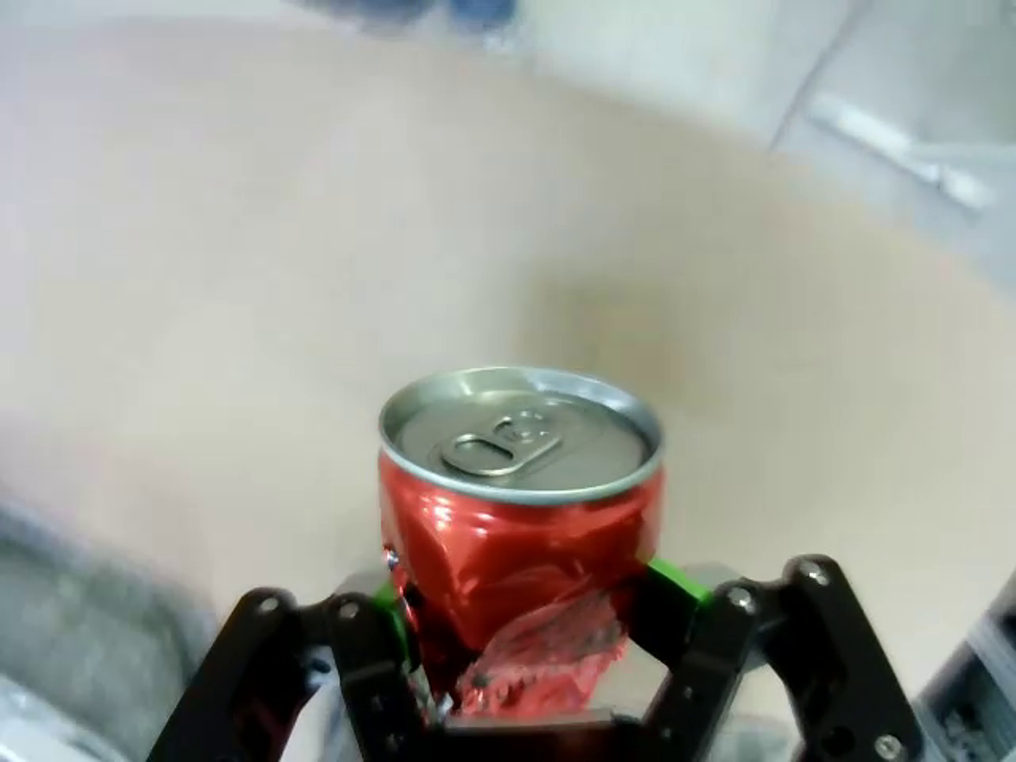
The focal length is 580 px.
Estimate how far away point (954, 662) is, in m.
0.272
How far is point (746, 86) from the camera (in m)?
0.175
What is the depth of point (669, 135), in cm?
18.4
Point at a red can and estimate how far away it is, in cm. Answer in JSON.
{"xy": [524, 472], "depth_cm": 11.3}
